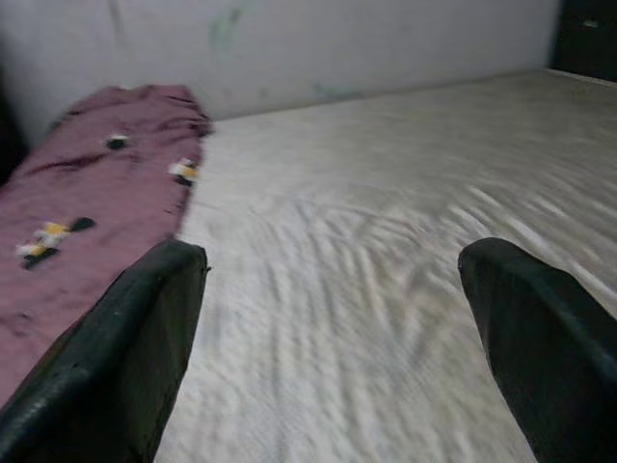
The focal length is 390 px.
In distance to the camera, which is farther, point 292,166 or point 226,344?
point 292,166

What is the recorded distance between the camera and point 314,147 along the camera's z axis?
0.97 meters

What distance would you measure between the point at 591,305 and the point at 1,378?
56.1 cm

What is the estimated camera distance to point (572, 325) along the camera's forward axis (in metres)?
0.07

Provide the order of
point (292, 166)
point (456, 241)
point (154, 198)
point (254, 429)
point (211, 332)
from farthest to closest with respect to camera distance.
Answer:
1. point (292, 166)
2. point (154, 198)
3. point (456, 241)
4. point (211, 332)
5. point (254, 429)

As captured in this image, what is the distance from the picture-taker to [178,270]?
3.24 inches

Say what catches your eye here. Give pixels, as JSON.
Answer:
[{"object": "plain whitish wall", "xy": [289, 43]}]

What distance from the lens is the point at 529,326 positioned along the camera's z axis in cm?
7.5

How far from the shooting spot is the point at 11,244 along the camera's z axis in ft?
2.30

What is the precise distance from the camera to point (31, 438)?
1.88 inches

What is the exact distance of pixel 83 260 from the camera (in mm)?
618

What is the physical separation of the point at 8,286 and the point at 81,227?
0.504 feet

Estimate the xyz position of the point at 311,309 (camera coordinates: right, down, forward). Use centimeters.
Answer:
(0.0, 10.2, 49.7)

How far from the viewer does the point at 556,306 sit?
69 millimetres

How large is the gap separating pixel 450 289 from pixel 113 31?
3.865 feet

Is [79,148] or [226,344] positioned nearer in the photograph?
[226,344]

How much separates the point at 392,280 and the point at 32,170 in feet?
2.96

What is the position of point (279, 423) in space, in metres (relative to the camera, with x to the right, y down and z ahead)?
(-0.031, 0.185, 0.371)
